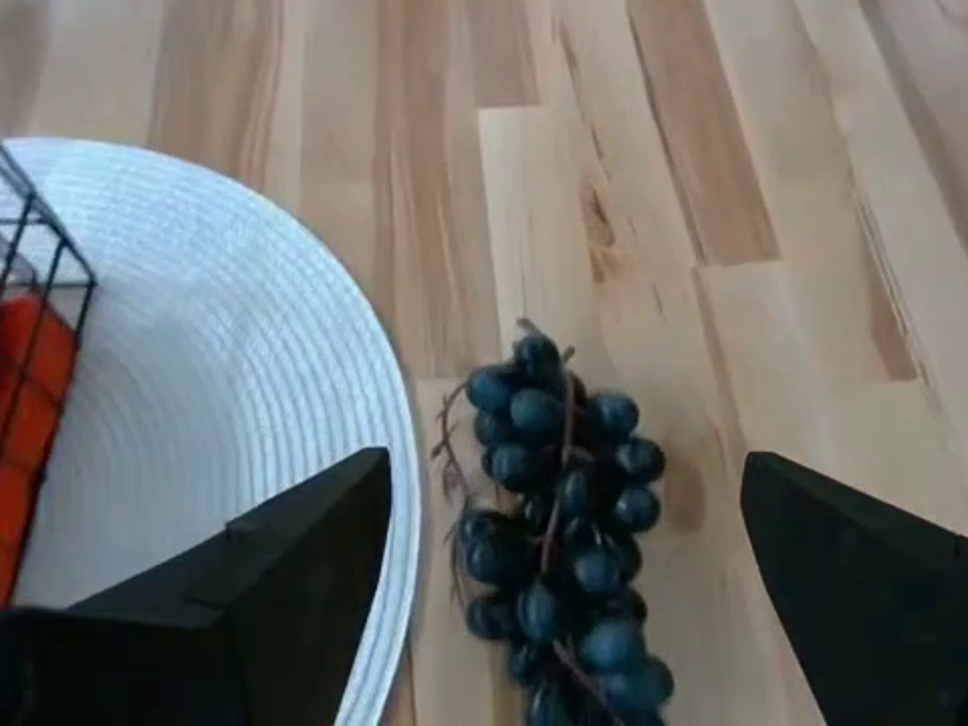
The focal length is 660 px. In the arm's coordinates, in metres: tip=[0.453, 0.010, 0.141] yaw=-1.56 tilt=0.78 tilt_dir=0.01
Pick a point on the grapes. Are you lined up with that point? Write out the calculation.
Grapes: at (557, 535)
Spot straight below the gripper: (553, 573)
Offset right in the picture ≈ 0.002 m
Offset up in the picture ≈ 0.013 m
Picture right, in the arm's axes = (cos(yaw), sin(yaw)) = (cos(-1.56), sin(-1.56)) = (0.011, -1.000)
Picture up, in the arm's axes = (-sin(yaw), cos(yaw)) = (1.000, 0.011)
Move = offset right * picture right + offset up * picture up = 0.002 * (0.011, -1.000) + 0.013 * (1.000, 0.011) = (0.013, -0.002) m
New position = tip + move = (0.453, 0.010) + (0.013, -0.002) = (0.466, 0.008) m
Length of the move = sqrt(0.013^2 + (-0.002)^2) = 0.013 m
Lined up (within 0.02 m)? 0.013 < 0.02, so yes
